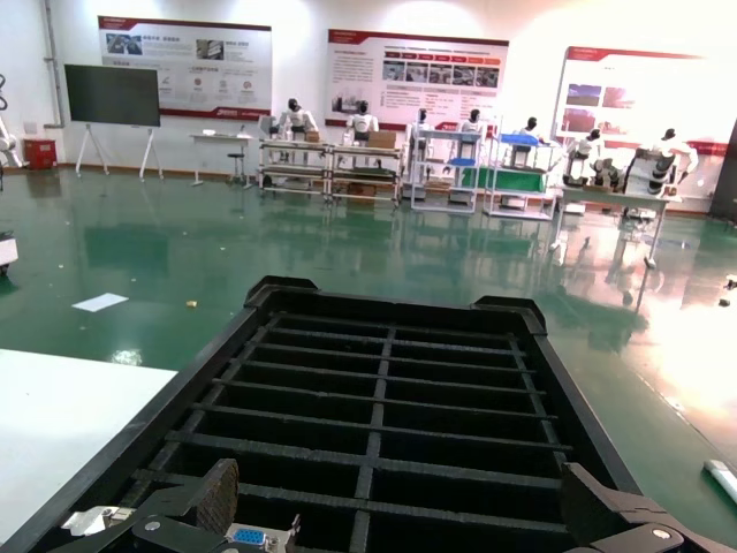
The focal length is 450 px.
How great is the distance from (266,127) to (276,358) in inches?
243.11

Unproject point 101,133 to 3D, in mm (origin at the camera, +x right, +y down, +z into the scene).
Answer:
(-3866, -2103, 6421)

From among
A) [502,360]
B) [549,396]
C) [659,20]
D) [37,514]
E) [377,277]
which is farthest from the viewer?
[659,20]

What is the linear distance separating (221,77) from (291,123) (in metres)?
1.20

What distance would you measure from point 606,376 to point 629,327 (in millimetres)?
778

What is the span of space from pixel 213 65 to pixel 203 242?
3490 mm

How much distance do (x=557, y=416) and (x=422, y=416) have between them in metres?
0.11

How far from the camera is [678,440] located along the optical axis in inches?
73.25

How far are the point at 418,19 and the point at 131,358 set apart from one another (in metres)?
5.49

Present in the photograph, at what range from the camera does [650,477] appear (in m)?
1.64

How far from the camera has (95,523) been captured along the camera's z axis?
22.4 cm

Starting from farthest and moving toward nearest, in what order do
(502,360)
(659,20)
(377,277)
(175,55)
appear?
(175,55) > (659,20) > (377,277) > (502,360)

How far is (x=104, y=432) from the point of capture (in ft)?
1.67

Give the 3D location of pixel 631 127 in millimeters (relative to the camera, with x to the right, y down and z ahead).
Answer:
(3302, -1927, 5660)

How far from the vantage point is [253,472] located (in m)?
0.32

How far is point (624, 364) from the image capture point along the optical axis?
2.45 m

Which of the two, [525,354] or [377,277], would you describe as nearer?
[525,354]

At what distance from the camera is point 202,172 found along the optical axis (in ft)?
21.45

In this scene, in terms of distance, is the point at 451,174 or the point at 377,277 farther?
the point at 451,174

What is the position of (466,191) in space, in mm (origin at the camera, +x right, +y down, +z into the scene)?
(1266, -1155, 5954)

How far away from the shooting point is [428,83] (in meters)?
5.92

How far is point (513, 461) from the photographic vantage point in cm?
33.9

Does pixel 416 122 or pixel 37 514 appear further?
pixel 416 122
